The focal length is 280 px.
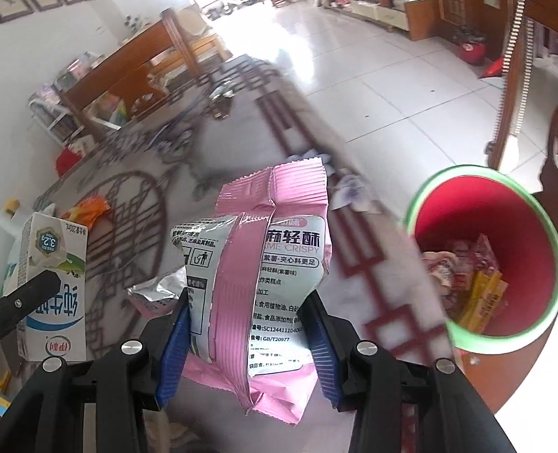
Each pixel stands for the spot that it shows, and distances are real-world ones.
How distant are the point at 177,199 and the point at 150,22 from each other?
3583mm

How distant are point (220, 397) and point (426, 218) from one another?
1.102ft

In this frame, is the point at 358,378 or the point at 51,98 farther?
the point at 51,98

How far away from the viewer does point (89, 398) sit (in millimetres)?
53

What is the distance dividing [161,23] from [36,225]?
2.132 feet

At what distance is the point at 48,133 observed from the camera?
852mm

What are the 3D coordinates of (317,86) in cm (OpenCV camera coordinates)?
(28.7, -96.9, 174.3)

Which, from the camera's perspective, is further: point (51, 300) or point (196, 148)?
point (196, 148)

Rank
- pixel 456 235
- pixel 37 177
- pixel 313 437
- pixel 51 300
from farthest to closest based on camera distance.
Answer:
pixel 37 177 > pixel 456 235 > pixel 313 437 > pixel 51 300

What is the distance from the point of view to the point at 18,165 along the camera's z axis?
66.2cm

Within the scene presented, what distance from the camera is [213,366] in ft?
0.33

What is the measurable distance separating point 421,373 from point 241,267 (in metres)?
0.07

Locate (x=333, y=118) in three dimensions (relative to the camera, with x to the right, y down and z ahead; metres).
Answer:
(0.325, -0.621, 1.493)

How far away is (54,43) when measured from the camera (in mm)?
974

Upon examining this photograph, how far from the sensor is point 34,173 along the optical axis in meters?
0.74

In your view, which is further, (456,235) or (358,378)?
(456,235)

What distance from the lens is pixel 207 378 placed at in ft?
0.36

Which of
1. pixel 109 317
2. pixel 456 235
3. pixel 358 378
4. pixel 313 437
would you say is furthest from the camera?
pixel 456 235

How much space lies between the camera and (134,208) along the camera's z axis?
1.301 feet

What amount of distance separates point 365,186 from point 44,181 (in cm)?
114.0

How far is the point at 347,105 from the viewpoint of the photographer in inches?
59.91

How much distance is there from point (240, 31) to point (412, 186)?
361.3 cm

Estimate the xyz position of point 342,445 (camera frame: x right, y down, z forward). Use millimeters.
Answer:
(52, 162, 154)
